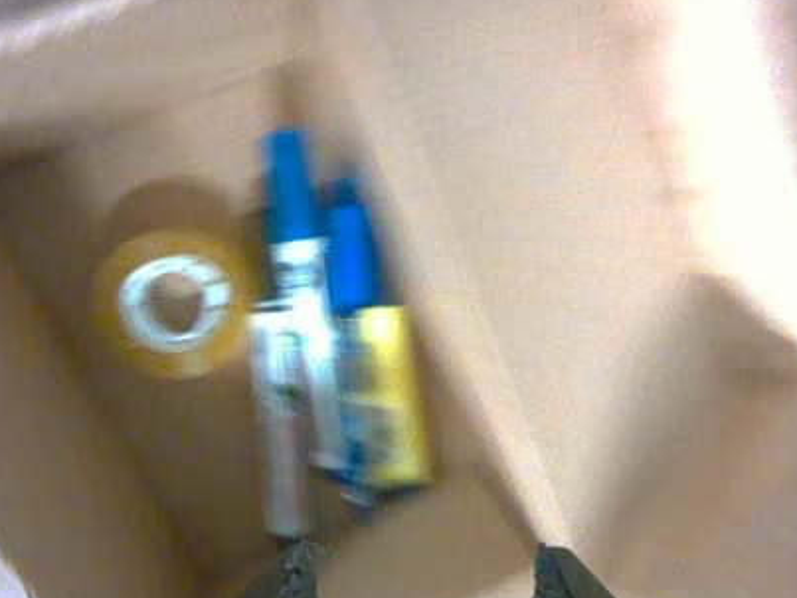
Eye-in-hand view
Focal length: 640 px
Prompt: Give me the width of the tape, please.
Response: 5.6 cm

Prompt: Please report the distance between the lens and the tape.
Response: 24.2 cm

